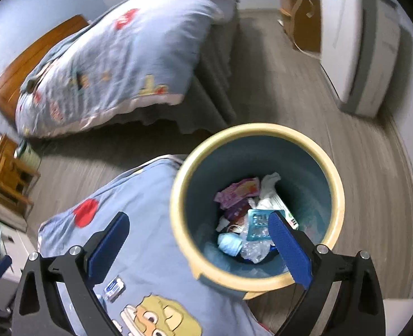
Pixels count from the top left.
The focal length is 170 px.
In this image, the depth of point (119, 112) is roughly 40.6 cm.
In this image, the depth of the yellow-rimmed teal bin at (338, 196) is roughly 19.0 cm.
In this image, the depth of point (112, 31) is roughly 29.1 cm.
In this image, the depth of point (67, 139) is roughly 99.7 cm.
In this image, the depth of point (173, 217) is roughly 23.9 cm.
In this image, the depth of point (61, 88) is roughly 47.8 cm.
